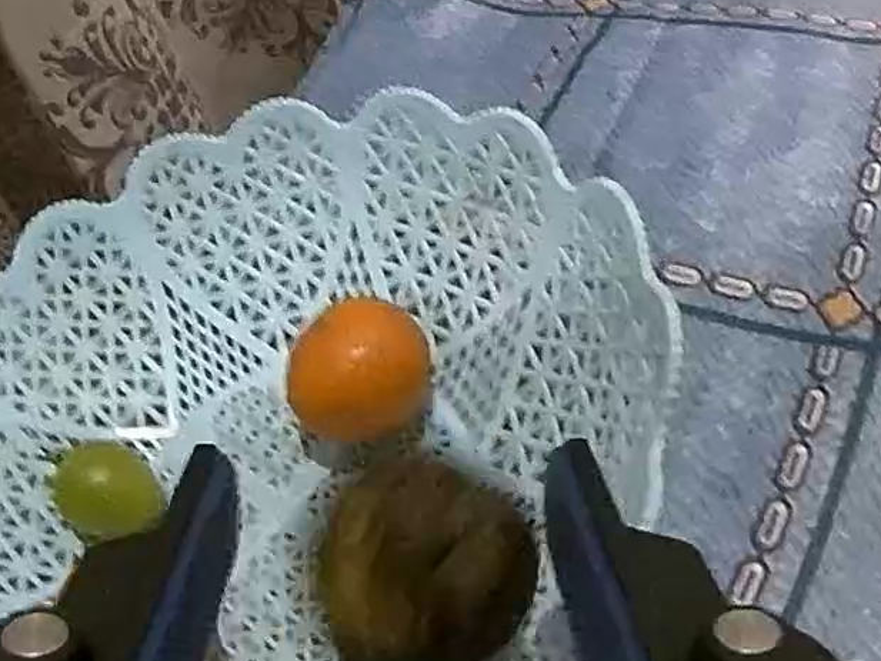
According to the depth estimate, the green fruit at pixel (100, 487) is two hundred twenty-five millimetres from the camera.
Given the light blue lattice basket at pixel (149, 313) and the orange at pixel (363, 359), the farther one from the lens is the light blue lattice basket.
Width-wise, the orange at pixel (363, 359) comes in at thirty-seven millimetres.
